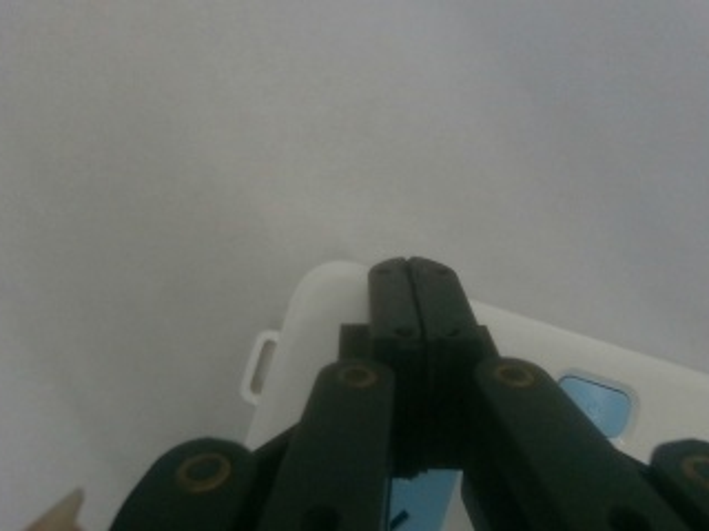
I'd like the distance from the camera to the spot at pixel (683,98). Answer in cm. 14.2 centimeters.
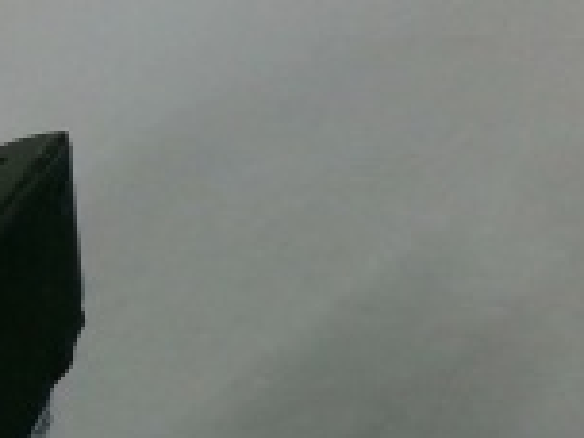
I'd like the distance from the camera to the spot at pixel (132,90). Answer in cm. 16.8 centimeters.
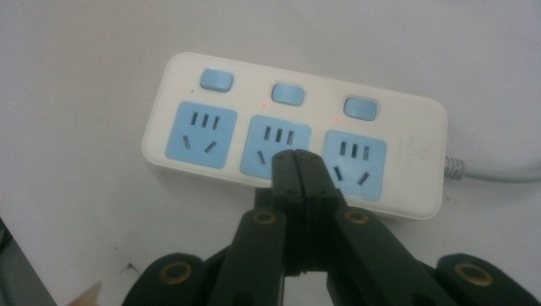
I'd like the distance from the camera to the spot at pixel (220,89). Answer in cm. 15.8 centimeters.
